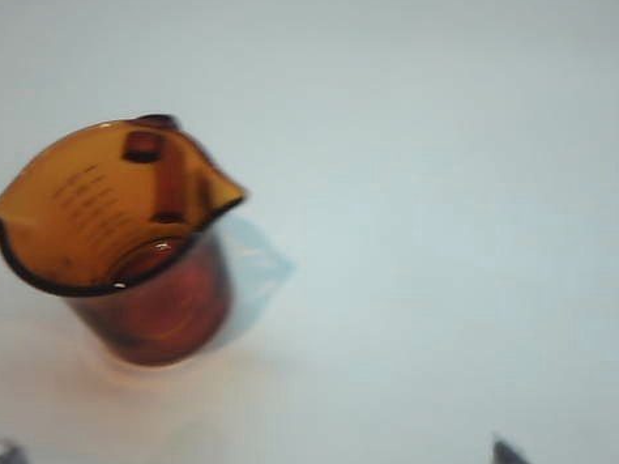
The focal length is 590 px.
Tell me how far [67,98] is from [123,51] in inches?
1.45

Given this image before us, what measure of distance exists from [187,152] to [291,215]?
6.6 cm

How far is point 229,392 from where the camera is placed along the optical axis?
0.20 m

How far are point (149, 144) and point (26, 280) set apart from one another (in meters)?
0.06

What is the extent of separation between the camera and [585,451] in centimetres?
18.0

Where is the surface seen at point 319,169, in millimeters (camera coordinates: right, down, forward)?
(4, -26, 243)

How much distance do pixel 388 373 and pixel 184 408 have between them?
0.07 meters

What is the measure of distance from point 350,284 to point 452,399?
52 millimetres

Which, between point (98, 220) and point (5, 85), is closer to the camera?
point (98, 220)

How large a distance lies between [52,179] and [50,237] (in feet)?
0.06

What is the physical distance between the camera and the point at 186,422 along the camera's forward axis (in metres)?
0.19

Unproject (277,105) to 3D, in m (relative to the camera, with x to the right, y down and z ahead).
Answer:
(-0.014, -0.056, 0.263)

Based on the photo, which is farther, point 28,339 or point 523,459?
point 28,339

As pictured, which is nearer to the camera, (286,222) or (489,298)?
(489,298)

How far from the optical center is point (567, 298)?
0.677 feet

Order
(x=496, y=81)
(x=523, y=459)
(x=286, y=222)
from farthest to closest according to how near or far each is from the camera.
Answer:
1. (x=496, y=81)
2. (x=286, y=222)
3. (x=523, y=459)

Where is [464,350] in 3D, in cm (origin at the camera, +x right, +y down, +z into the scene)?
(5.2, 4.0, 19.9)

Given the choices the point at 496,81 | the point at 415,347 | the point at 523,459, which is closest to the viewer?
the point at 523,459

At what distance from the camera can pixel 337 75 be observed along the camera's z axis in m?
0.27

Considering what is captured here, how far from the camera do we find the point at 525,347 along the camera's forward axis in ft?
0.65

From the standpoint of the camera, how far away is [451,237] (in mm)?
222

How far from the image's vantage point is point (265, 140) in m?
0.25

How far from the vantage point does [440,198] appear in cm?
23.2
